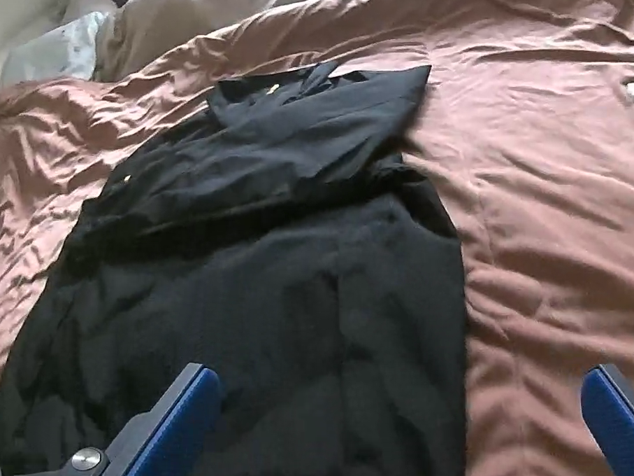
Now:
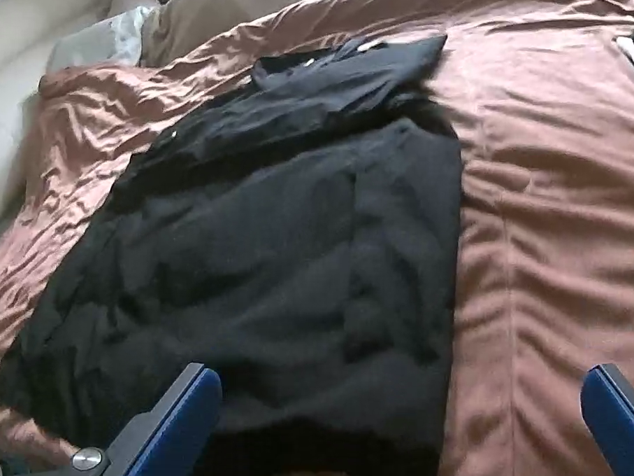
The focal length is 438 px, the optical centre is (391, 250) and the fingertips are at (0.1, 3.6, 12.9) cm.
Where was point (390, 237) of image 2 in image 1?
[384, 380]
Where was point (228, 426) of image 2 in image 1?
out of view
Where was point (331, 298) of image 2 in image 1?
[322, 457]
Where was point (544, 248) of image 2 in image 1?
[559, 393]
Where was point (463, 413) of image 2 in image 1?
out of view
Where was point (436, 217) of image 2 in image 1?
[438, 355]
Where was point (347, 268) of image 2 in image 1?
[337, 418]
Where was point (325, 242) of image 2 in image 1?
[307, 373]
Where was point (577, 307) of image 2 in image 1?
[595, 469]
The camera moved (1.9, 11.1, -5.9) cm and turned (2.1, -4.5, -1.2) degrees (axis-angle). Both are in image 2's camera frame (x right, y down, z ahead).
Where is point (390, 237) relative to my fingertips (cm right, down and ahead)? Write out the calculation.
Same point in image 1: (384, 380)
Lens distortion: small
Corrected for the turn = (384, 380) rotated by (-2.1, 4.5, 1.2) degrees = (416, 398)
Disparity in y = 398 − 237 = 161 px
Pixels from centre = 398 − 250 = 148 px
Depth = (focal length × move down − pixels from centre × move ahead) / disparity = (438 × 11.1 − 148 × (-5.9)) / 161 = (4861.8 − (-873.2)) / 161 = 5735 / 161 = 35.6 cm
Right of the camera = (x − centre x) × depth / focal length = (390 − 391) × 35.6 / 438 = -0.1 cm
Down from the camera = (y − centre y) × depth / focal length = (237 − 250) × 35.6 / 438 = -1.1 cm
From the fingertips = (right, down, depth) − fingertips = (-0.1, -1.1, 35.6) − (0.1, 3.6, 12.9) = (-0.2, -4.7, 22.7) cm
Between the fingers? no
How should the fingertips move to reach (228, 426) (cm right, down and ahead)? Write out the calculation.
Same point in image 1: out of view, so can't triangulate
Estimated depth ≈ 27.6 cm
Right of the camera ≈ -11.5 cm
Down from the camera ≈ 12.4 cm
From the fingertips = (right, down, depth) − fingertips = (-11.5, 12.4, 27.6) − (0.1, 3.6, 12.9) = (-11.6, 8.8, 14.7) cm
Between the fingers? no
